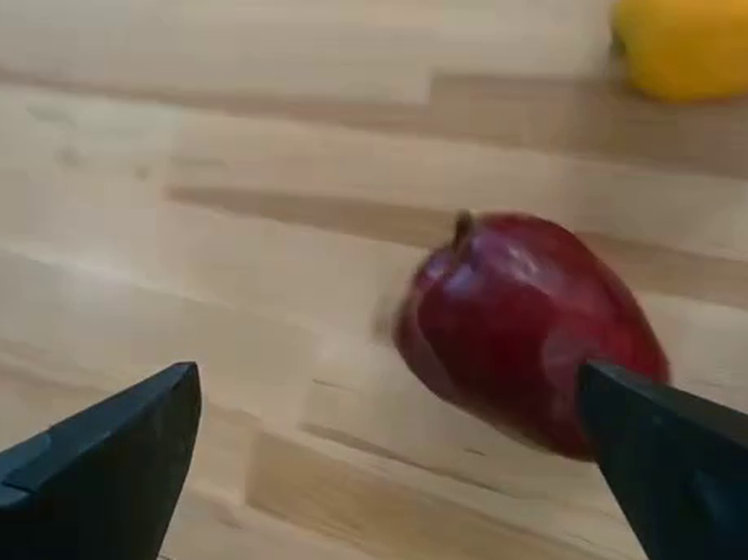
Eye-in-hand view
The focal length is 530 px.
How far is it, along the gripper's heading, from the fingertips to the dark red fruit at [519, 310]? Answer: For the fingertips to be even with the dark red fruit at [519, 310], the arm must advance 4.0 cm.
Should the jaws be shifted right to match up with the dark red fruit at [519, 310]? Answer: yep
